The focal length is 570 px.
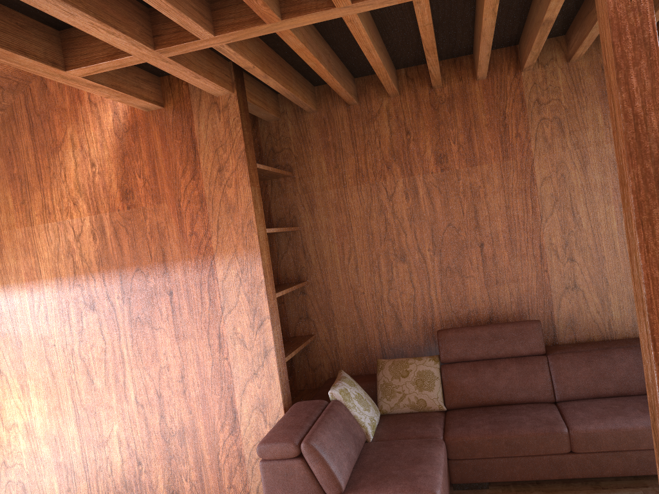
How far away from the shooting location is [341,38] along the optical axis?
9.88 ft

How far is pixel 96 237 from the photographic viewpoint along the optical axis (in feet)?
11.0

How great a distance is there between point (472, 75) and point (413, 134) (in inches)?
20.6

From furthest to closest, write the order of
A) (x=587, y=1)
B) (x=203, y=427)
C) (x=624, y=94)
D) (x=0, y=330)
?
(x=0, y=330), (x=203, y=427), (x=587, y=1), (x=624, y=94)

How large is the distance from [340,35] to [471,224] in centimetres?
149

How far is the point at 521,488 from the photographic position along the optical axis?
2.97m

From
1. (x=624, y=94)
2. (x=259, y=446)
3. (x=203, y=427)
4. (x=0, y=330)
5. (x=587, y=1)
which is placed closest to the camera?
(x=624, y=94)

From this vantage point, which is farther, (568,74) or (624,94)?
(568,74)

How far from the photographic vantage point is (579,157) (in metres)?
3.55

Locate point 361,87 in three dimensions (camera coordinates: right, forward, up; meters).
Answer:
(0.15, 3.81, 1.09)

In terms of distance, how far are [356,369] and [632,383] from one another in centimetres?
169

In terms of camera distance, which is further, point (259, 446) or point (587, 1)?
point (587, 1)

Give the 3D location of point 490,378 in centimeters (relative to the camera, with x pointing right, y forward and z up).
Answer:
(91, 341, -77)

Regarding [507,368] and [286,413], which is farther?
[507,368]

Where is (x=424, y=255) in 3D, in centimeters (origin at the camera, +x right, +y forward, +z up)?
(57, 379, -4)

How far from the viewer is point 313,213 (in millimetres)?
3931

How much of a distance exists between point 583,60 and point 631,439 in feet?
7.28

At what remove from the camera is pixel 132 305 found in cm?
332

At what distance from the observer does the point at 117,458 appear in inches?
134

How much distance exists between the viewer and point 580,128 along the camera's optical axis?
11.6 ft

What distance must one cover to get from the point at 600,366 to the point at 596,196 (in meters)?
1.04

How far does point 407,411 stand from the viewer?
3.44m

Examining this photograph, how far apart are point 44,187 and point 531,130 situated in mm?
3007
